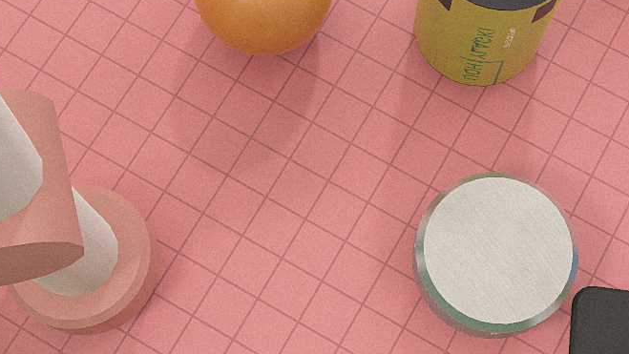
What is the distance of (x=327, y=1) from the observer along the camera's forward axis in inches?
21.63

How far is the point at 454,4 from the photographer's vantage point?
0.491 m

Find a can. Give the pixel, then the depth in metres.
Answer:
[494, 255], 0.516 metres

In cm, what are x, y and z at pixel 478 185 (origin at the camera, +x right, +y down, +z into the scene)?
(8.6, 0.5, 52.6)

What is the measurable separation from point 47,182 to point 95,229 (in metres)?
0.092

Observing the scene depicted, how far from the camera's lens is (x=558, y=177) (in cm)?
56.3

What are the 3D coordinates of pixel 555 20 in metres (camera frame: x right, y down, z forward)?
(0.142, -0.093, 0.589)

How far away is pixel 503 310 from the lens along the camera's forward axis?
50.8 cm

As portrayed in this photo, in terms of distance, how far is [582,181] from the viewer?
562mm

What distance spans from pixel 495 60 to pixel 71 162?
0.798 ft

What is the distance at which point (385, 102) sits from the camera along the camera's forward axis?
1.895ft

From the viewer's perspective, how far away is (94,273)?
495mm

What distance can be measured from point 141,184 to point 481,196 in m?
0.189

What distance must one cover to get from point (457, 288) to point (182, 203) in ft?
0.528

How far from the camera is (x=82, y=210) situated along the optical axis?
0.453 metres
